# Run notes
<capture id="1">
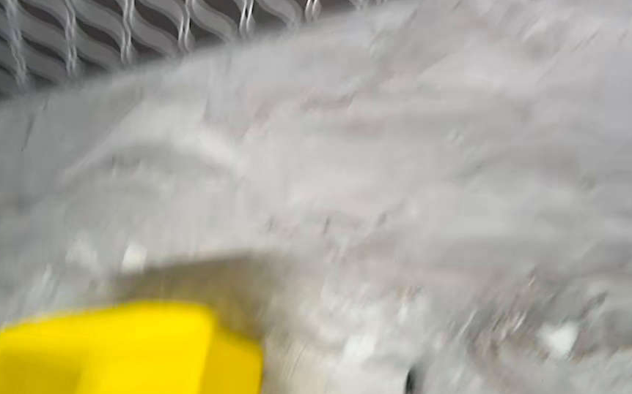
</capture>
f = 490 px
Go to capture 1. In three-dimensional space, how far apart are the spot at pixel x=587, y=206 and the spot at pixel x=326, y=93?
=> 0.248 m
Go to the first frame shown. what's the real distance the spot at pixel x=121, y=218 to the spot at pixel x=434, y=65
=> 0.315 m
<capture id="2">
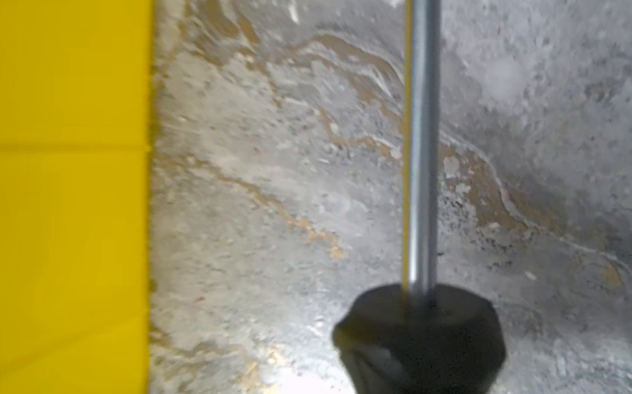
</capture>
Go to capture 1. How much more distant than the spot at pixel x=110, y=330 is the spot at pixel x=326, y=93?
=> 0.111 m
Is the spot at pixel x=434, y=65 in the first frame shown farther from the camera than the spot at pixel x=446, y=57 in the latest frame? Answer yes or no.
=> yes
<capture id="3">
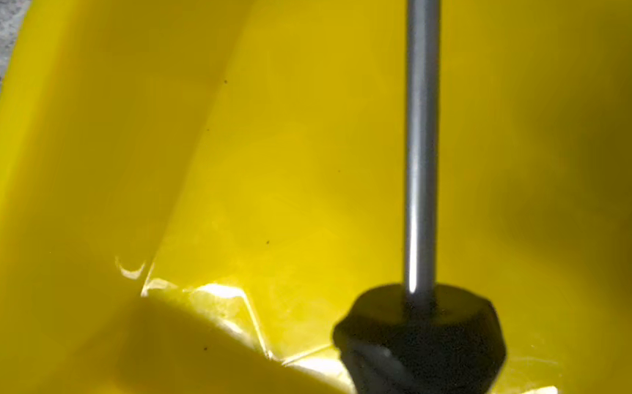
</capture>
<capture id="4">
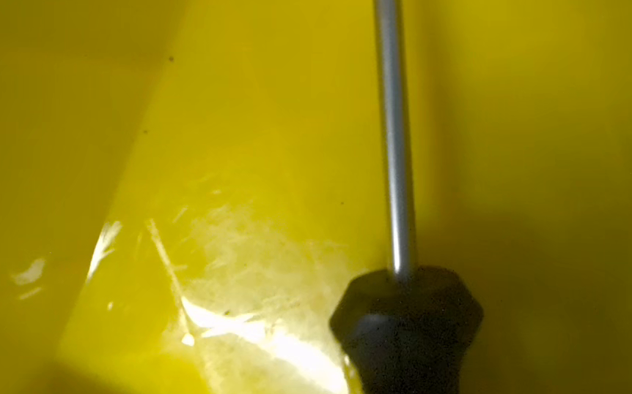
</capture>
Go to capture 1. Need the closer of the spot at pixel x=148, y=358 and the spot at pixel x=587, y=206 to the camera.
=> the spot at pixel x=587, y=206
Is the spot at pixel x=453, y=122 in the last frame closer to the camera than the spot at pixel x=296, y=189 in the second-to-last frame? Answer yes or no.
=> yes
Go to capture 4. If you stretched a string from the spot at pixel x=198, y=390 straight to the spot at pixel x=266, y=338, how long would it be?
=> 0.022 m
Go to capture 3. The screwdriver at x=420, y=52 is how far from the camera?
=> 0.075 m
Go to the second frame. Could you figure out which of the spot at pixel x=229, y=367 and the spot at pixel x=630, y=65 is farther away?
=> the spot at pixel x=229, y=367
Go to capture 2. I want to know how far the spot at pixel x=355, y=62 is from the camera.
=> 0.148 m
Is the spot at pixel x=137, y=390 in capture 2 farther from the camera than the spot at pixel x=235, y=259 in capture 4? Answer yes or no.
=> yes
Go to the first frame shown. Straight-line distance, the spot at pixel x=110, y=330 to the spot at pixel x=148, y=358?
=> 0.062 m
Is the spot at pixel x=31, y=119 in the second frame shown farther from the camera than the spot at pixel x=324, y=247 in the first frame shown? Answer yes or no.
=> no
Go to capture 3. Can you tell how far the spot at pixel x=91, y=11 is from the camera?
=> 0.120 m
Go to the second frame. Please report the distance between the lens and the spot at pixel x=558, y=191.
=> 0.132 m
